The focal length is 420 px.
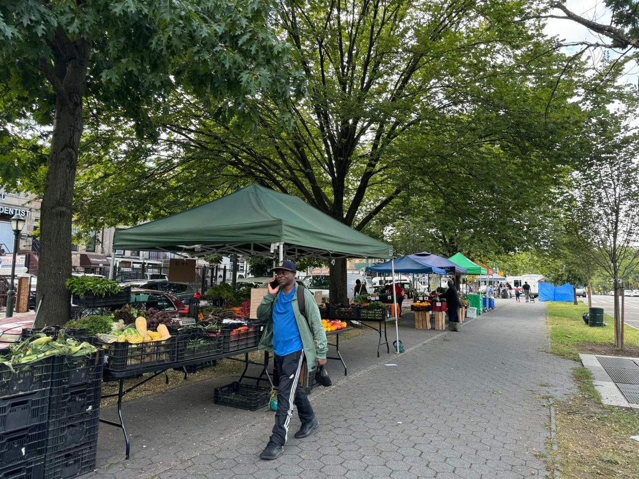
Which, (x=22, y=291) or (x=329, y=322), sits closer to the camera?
(x=329, y=322)

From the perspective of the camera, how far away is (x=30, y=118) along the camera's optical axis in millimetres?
8773

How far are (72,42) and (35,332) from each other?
4594mm

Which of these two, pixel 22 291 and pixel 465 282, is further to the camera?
pixel 465 282

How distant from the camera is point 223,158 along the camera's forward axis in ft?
41.6

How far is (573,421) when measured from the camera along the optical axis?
5.37 metres

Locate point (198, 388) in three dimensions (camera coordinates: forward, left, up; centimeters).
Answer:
(658, 192, -237)

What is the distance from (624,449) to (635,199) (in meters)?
7.60

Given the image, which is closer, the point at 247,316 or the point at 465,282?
the point at 247,316

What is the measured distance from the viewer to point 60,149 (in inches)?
244

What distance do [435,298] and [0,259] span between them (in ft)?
82.2

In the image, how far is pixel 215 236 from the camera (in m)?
5.86

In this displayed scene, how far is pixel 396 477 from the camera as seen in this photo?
12.1ft

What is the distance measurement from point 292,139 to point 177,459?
8.96 meters

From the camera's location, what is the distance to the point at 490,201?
40.3 ft

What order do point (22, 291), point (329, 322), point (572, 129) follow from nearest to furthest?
point (329, 322) < point (572, 129) < point (22, 291)

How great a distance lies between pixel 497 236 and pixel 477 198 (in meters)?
1.33

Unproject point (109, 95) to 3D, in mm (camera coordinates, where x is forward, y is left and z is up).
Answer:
(7129, 3598, 2482)

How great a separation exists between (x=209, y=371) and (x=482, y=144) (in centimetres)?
937

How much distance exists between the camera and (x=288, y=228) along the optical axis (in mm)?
5641

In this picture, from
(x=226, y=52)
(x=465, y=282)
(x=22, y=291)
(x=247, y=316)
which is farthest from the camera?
(x=465, y=282)

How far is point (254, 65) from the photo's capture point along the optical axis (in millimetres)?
5449

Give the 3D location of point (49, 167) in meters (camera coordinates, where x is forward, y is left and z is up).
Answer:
(6.26, 4.07, 1.08)
